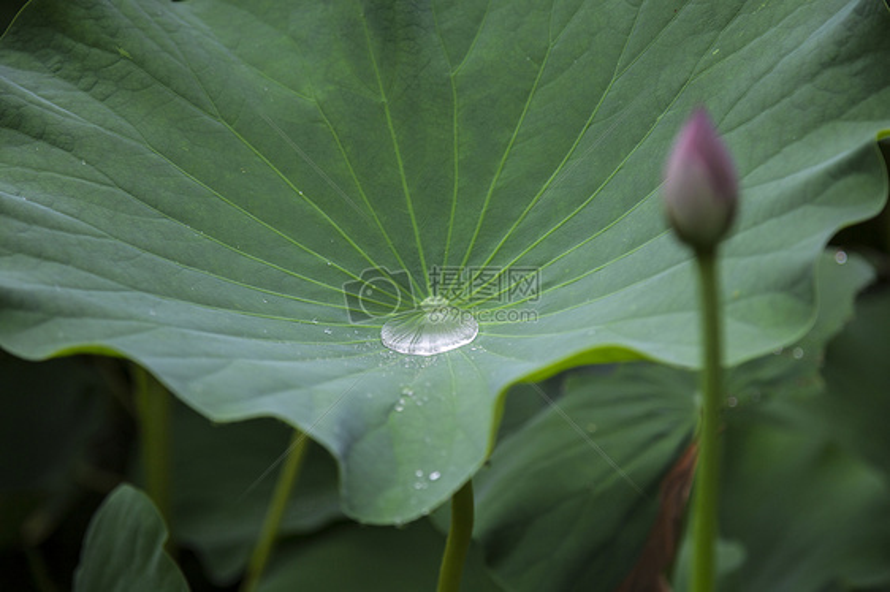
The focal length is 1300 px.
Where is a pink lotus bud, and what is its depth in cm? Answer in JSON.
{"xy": [700, 184], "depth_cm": 60.4}
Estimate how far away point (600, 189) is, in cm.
86.8
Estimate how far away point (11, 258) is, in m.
0.770
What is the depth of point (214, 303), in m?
0.810
